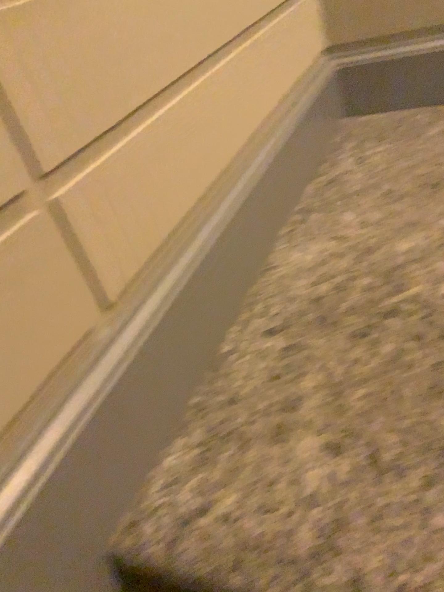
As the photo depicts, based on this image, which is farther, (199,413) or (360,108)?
(360,108)

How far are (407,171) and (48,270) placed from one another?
5.06 feet

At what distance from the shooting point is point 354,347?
4.09 feet

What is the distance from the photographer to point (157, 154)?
1.16m

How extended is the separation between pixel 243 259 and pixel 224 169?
0.90 feet

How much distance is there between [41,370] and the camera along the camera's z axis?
897 millimetres

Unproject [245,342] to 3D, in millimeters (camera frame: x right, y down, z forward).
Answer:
(68, 147, 1370)

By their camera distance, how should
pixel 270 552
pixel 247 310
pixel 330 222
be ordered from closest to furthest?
pixel 270 552, pixel 247 310, pixel 330 222

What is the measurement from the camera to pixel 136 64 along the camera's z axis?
108 cm

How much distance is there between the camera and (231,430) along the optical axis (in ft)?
3.75

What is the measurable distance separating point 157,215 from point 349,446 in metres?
0.67

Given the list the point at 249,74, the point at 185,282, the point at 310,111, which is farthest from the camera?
the point at 310,111

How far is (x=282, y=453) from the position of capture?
1.05m

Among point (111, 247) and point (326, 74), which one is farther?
point (326, 74)

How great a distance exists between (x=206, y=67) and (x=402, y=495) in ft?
3.81

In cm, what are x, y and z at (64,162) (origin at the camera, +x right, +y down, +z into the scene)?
(-31, -25, 96)

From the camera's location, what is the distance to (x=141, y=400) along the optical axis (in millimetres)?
1034

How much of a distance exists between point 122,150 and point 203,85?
17.1 inches

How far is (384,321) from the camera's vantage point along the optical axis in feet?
4.22

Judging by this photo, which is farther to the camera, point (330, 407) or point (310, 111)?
point (310, 111)

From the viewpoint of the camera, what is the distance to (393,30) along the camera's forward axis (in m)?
2.33

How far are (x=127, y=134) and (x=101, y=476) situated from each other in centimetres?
71

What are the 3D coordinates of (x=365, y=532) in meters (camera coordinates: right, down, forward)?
(0.26, 0.43, 0.88)
